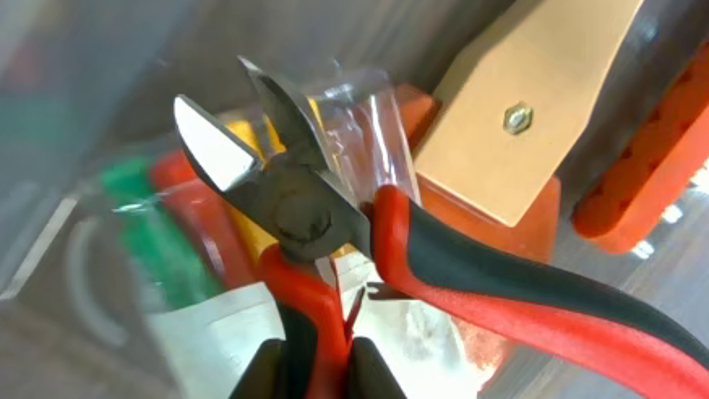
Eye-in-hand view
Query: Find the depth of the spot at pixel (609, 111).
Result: Approx. 15.9 centimetres
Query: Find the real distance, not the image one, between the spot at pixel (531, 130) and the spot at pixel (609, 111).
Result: Approx. 4.0 centimetres
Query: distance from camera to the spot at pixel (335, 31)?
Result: Approx. 13.8 centimetres
